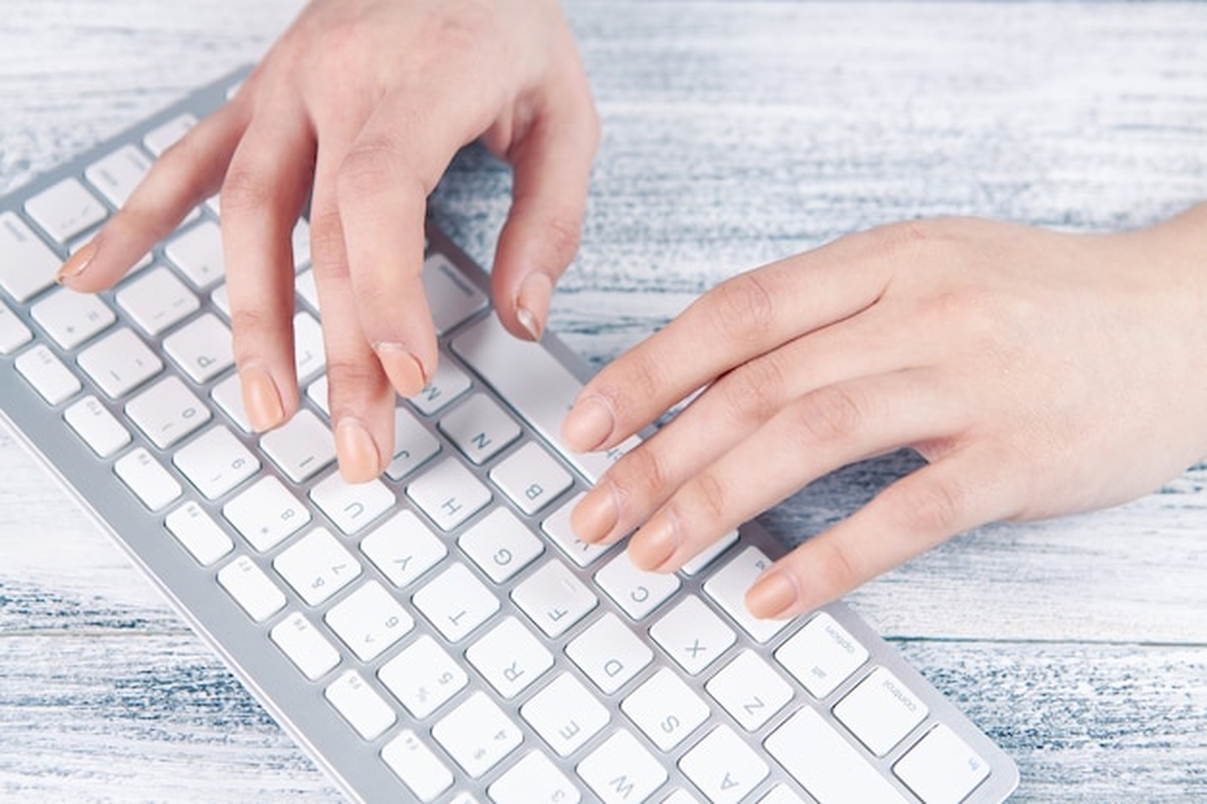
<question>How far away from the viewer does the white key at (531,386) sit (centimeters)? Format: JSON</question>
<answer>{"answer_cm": 50.9}</answer>
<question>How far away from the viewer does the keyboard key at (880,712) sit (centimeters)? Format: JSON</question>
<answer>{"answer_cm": 46.2}</answer>
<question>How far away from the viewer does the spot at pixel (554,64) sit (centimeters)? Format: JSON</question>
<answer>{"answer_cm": 56.3}</answer>
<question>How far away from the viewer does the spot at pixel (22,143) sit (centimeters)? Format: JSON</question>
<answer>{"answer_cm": 57.6}</answer>
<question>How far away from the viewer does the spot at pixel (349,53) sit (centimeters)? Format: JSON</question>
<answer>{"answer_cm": 54.9}</answer>
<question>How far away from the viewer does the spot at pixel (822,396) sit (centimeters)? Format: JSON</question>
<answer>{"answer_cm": 49.4}</answer>
